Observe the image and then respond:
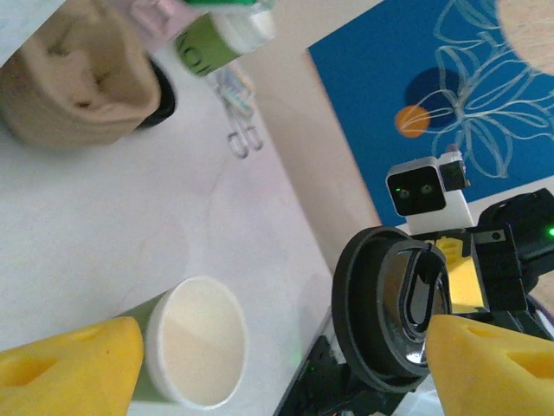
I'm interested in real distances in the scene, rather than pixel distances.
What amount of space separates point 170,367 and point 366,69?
639 mm

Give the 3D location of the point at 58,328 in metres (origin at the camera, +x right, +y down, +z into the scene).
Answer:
(-0.169, 0.093, 0.259)

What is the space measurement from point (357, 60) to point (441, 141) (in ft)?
0.753

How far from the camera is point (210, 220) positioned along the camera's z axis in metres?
0.457

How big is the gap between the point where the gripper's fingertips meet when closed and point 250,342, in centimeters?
37.4

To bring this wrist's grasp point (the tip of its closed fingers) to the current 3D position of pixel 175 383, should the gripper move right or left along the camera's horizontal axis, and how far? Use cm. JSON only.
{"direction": "left", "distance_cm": 6.3}

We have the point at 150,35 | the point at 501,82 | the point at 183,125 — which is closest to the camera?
the point at 150,35

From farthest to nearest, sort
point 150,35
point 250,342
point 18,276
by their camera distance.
point 250,342, point 150,35, point 18,276

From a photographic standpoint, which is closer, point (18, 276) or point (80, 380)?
point (80, 380)

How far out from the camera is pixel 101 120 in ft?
0.839

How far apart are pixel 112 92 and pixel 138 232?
13.9 centimetres

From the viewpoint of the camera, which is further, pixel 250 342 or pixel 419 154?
pixel 419 154

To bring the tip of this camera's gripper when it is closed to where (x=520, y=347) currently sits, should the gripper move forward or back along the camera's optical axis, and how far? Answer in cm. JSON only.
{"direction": "back", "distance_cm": 2.3}

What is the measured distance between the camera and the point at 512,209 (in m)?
0.322

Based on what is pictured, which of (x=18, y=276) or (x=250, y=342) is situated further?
(x=250, y=342)

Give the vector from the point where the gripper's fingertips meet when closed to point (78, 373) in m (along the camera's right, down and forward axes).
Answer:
(-0.041, -0.002, -0.027)

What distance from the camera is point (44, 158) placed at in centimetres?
29.5

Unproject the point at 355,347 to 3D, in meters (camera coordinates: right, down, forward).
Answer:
(0.038, 0.068, 0.164)

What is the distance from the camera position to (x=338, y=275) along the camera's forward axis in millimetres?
173

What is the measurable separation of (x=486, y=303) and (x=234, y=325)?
0.581 feet

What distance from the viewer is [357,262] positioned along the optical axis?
0.179 m

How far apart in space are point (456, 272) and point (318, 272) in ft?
1.540

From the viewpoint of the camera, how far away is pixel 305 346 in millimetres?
547

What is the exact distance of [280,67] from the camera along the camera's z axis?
73.4 centimetres

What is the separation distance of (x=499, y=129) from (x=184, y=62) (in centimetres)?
55.6

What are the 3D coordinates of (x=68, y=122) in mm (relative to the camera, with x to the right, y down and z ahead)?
(-152, -62, 246)

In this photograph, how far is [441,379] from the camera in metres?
0.086
